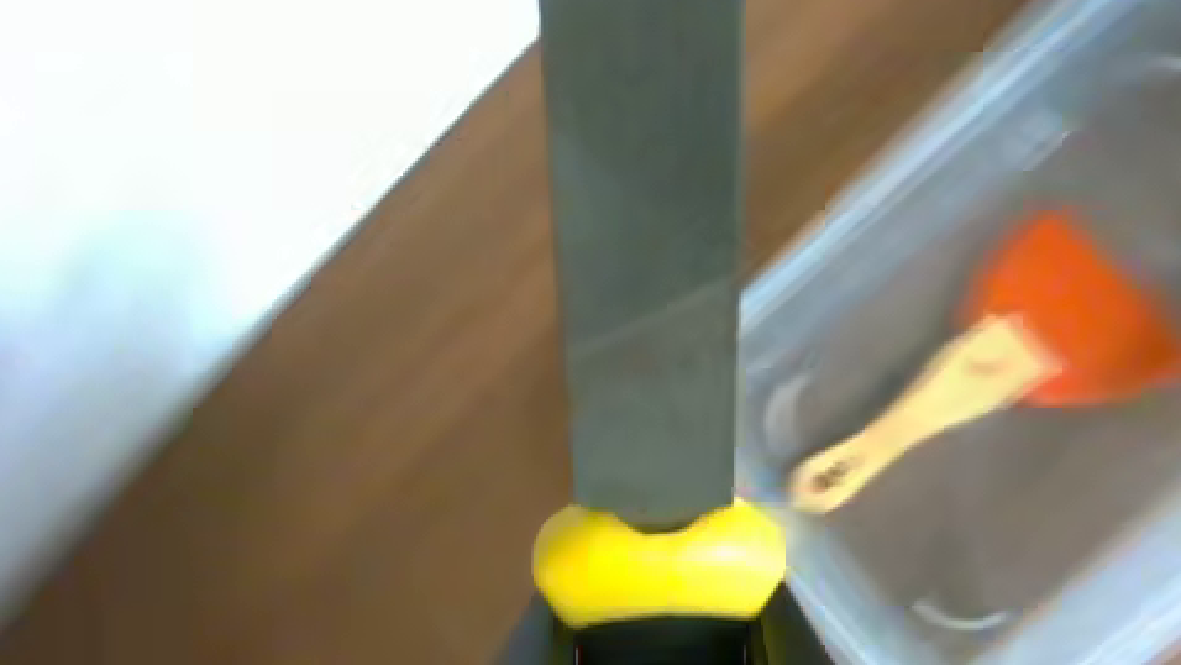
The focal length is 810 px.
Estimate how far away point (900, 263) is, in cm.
40.1
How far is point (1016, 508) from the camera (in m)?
0.369
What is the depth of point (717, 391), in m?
0.078
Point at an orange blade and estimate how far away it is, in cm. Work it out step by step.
Position in the image: (1053, 280)
Opposite edges: (1004, 247), (1128, 394)
Span in pixels = √((1128 - 1004)² + (394 - 247)²) = 192 px
True span ≈ 8.7 cm
Distance from the camera = focal length × true span / span in pixels = 810 × 8.7 / 192 = 36.7 cm
